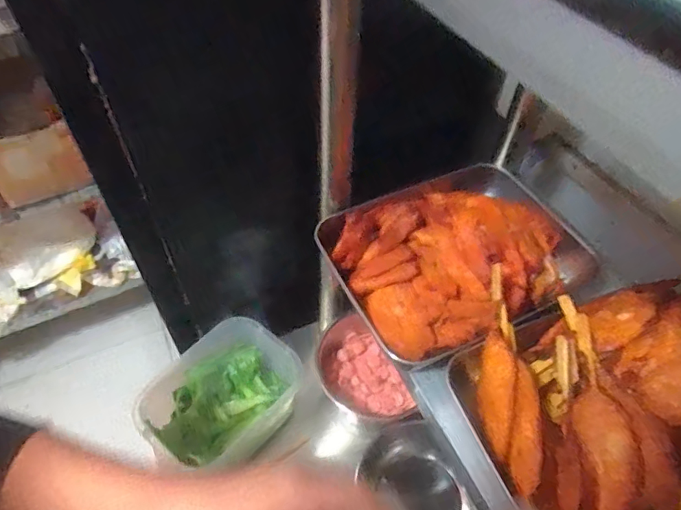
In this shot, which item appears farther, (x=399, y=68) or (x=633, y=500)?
(x=399, y=68)

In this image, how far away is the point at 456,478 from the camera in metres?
0.591

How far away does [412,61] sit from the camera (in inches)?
28.85

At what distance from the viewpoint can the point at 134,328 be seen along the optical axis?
1.650m

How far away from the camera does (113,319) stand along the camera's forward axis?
5.331 feet

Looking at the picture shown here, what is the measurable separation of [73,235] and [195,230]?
93.5 centimetres

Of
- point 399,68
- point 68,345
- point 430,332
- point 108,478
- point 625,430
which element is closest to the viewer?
point 108,478

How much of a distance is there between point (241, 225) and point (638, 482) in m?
0.533

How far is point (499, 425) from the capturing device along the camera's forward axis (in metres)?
0.390

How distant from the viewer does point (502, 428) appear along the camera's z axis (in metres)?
0.387

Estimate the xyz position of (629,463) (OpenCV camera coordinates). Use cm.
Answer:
(20.8, 15.0, 34.5)

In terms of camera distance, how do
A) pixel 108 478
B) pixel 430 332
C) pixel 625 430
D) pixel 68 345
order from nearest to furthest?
pixel 108 478
pixel 625 430
pixel 430 332
pixel 68 345

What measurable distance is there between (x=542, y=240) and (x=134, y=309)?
147.6cm

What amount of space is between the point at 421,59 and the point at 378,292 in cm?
43.0

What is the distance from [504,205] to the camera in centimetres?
53.0

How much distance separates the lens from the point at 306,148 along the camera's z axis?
0.634 metres

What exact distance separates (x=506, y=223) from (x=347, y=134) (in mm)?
193

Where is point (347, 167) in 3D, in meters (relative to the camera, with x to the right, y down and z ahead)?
(0.007, -0.092, 0.505)

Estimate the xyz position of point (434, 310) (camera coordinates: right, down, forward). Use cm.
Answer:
(9.2, 5.5, 47.0)

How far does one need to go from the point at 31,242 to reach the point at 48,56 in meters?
0.642

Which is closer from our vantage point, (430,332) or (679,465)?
(679,465)

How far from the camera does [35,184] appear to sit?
1.107 m

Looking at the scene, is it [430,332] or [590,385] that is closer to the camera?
[590,385]
